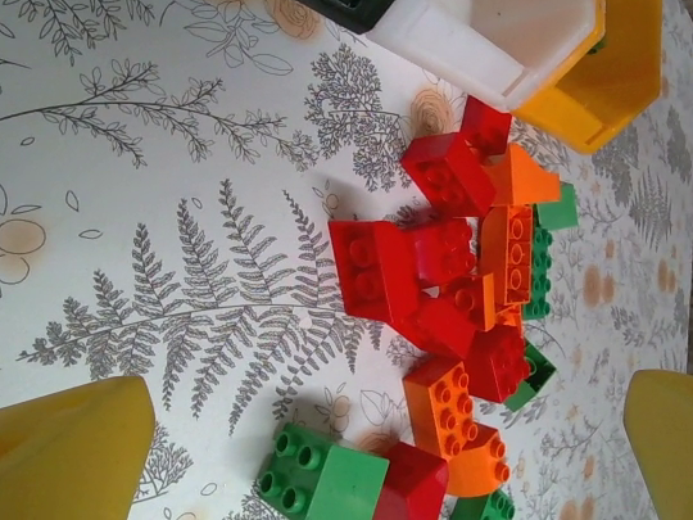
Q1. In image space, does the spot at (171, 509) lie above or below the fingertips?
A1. Below.

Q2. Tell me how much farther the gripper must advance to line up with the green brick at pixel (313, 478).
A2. 2.4 in.

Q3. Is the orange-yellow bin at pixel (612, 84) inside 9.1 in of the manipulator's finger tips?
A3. No.

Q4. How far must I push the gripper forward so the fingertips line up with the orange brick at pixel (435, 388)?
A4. 5.1 in.

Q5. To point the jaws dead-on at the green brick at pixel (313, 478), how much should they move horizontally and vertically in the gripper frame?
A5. 1.1 in to the left, 4.2 in down.

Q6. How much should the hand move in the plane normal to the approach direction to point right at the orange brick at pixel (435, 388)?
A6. 1.1 in to the right, 5.0 in down.

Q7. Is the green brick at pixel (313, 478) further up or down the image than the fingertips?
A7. Down.

